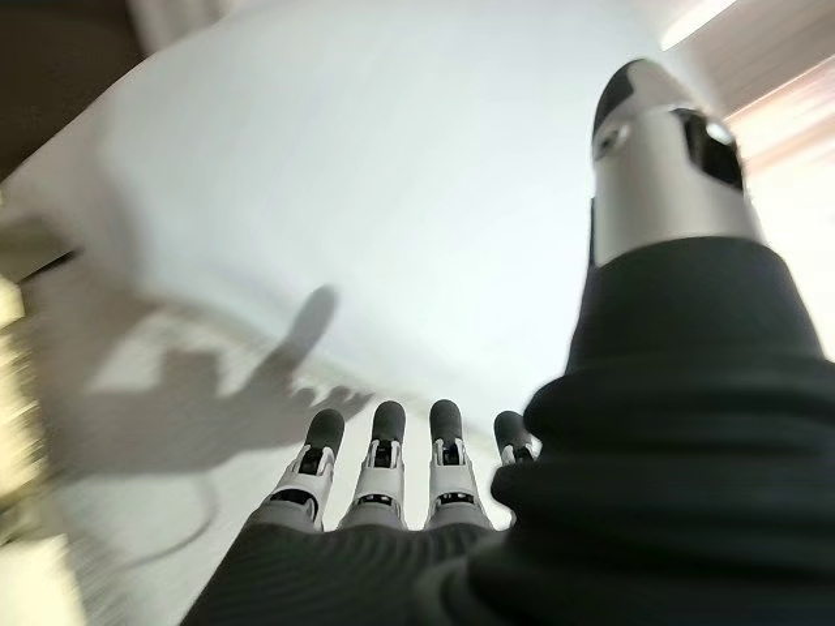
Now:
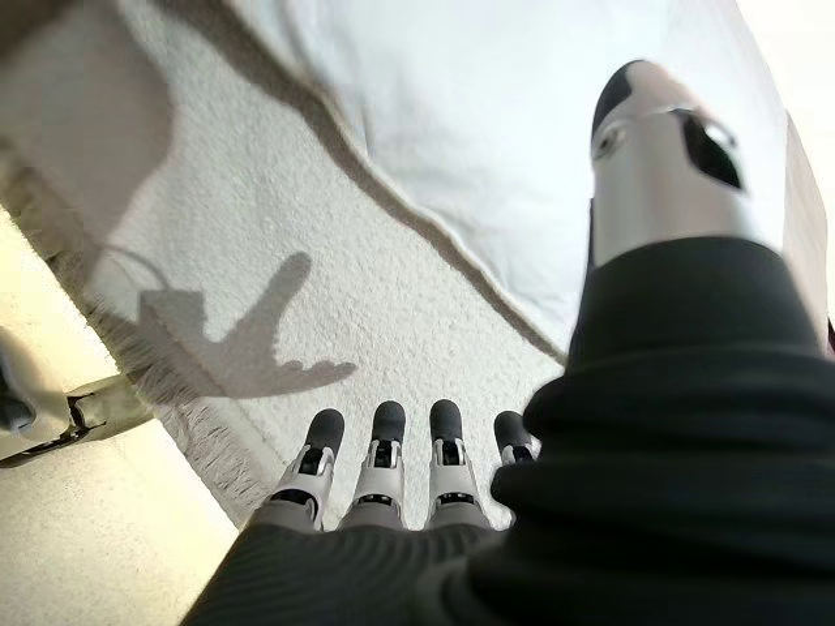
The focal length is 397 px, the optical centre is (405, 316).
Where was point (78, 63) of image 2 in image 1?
[115, 270]
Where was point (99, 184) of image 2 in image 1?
[85, 373]
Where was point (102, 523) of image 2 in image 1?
out of view
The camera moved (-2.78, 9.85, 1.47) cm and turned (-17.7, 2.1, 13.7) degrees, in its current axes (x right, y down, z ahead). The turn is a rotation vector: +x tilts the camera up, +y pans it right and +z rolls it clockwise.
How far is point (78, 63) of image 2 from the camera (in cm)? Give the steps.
Same point in image 1: (115, 270)
Lens distortion: small
Corrected for the turn = (115, 270) rotated by (17.7, -2.1, -13.7) degrees = (55, 217)
Shift in y = 217 - 63 = 154 px
Pixels from centre = 217 - 316 = -99 px
Depth = (focal length * move down - pixels from centre * move ahead) / shift = (397 * 9.85 - (-99) * 1.47) / 154 = (3910.45 - (-145.53)) / 154 = 4055.98 / 154 = 26.3 cm
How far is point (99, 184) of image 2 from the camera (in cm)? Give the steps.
Same point in image 1: (85, 373)
Lens distortion: small
Corrected for the turn = (85, 373) rotated by (17.7, -2.1, -13.7) degrees = (77, 327)
Shift in y = 327 - 184 = 143 px
Pixels from centre = 327 - 316 = 11 px
Depth = (focal length * move down - pixels from centre * move ahead) / shift = (397 * 9.85 - 11 * 1.47) / 143 = (3910.45 - 16.17) / 143 = 3894.28 / 143 = 27.2 cm
